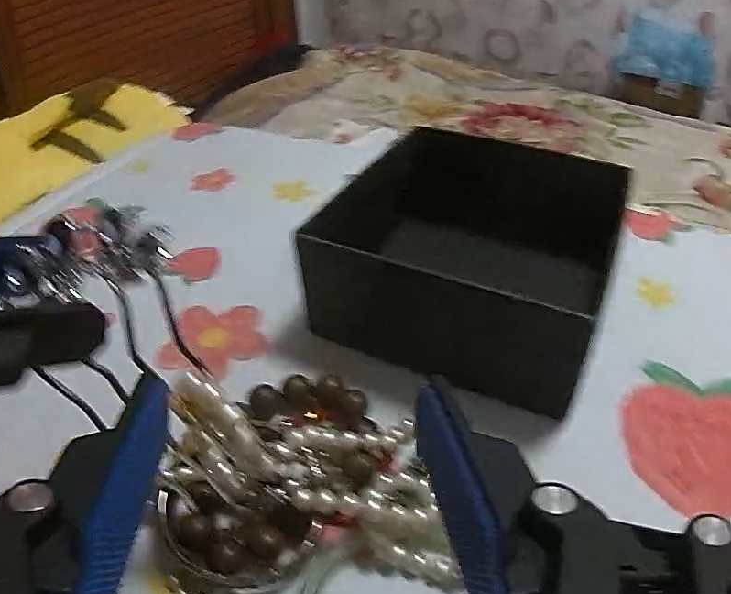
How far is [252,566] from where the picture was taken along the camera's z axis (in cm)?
16.8

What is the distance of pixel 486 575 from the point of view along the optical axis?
75 mm

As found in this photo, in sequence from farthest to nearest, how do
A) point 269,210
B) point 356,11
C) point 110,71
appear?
1. point 356,11
2. point 110,71
3. point 269,210

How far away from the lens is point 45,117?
62.9 cm

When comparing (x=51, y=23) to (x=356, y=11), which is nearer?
(x=51, y=23)

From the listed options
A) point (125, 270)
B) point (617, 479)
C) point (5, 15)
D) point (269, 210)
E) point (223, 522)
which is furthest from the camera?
point (5, 15)

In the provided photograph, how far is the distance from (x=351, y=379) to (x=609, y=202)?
6.37 inches

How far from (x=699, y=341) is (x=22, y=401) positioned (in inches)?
13.11

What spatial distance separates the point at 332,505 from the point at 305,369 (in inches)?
3.45

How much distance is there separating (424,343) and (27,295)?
0.500 feet

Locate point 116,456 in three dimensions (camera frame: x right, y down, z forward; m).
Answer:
(-0.041, 0.028, 0.085)

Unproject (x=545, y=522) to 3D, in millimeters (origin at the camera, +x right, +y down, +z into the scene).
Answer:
(27, 33, 76)

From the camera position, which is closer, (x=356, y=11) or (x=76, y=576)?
(x=76, y=576)

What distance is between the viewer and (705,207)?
2.898ft

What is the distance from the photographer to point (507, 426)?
22.1cm

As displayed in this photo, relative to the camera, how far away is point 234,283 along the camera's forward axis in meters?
0.301

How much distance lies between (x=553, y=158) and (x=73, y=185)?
0.364m

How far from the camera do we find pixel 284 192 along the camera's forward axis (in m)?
0.378

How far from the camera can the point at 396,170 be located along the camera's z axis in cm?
30.2

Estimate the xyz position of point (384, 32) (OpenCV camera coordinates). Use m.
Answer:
(0.099, -1.080, 2.147)

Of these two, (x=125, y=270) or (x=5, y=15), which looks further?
(x=5, y=15)

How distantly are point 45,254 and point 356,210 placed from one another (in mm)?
167

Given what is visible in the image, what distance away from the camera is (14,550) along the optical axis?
0.059 meters
